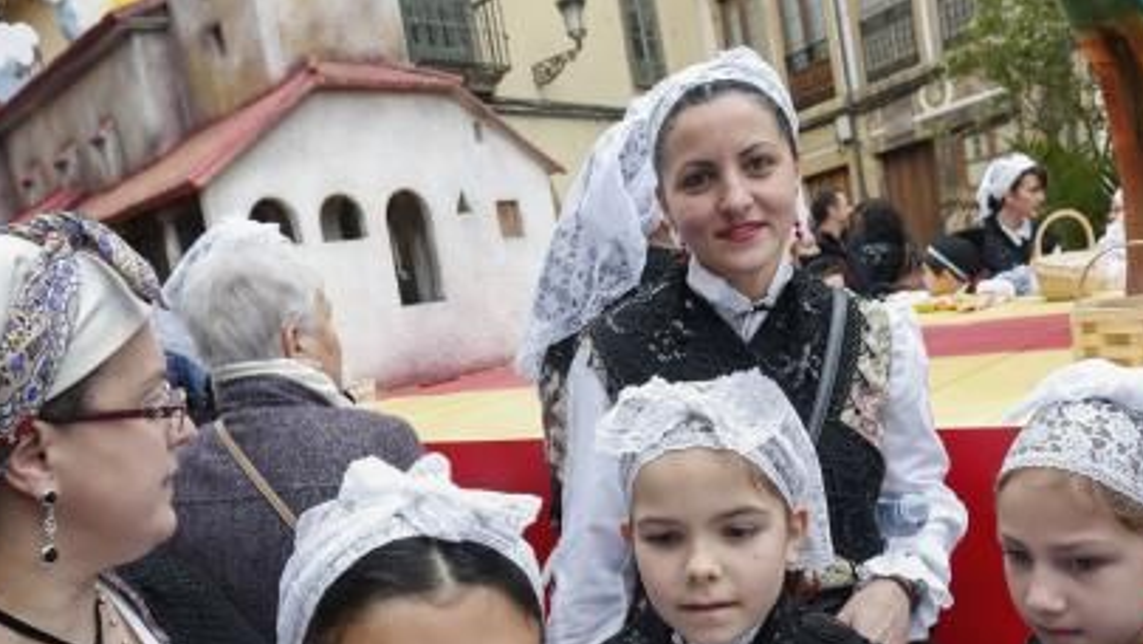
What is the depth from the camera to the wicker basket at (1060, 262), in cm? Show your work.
Edge pixels: (1074, 208), (1055, 301)
Actual size across the view ≈ 34.7 cm
Size in pixels = √((1074 - 1055)² + (301 - 208)²) = 95 px
Focal length ≈ 1110 px
Depth = focal length × actual size / size in pixels = 1110 × 34.7 / 95 = 405.4 cm
